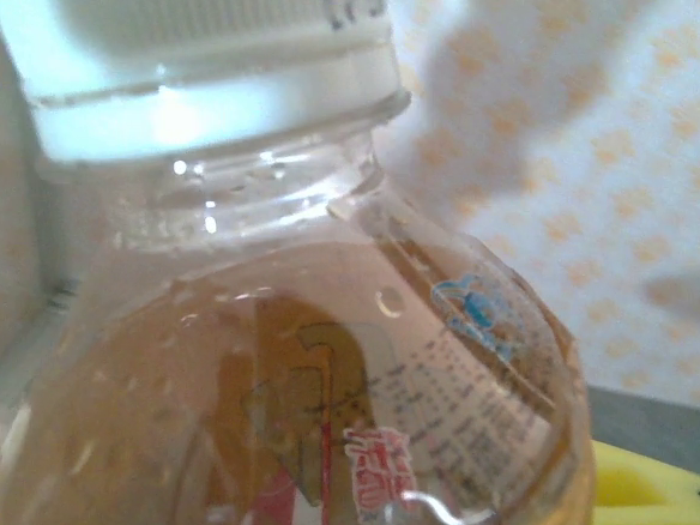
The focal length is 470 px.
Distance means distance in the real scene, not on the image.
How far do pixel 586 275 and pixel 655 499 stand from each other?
2.417 ft

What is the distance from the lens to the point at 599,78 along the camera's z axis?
1.837ft

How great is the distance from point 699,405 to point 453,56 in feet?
2.656

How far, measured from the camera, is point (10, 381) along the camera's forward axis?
57.5 cm

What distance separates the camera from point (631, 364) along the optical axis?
834mm

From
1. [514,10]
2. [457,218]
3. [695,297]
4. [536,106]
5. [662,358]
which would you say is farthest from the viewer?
[662,358]

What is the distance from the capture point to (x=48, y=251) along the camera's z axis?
68.3cm

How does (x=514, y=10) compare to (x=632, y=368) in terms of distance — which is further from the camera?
(x=632, y=368)

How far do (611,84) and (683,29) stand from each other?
0.082 meters

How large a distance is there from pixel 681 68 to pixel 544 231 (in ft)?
0.799

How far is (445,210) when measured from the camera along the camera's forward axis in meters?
0.665

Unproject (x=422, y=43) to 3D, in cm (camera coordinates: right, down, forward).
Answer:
(8.2, -24.9, 54.0)

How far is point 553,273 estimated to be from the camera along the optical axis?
0.725 m

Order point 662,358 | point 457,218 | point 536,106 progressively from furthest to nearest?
point 662,358 → point 457,218 → point 536,106

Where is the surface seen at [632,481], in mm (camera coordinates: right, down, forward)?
(38, 30, 65)

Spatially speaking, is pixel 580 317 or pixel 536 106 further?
pixel 580 317

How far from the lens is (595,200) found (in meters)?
0.652

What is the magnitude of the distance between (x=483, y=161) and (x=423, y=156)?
0.079 meters

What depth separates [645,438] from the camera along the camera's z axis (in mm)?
795

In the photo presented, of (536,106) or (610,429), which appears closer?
(536,106)

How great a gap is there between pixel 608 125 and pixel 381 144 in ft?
0.919

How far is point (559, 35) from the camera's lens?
21.00 inches

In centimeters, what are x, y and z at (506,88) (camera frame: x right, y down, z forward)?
(18.6, -20.8, 56.8)
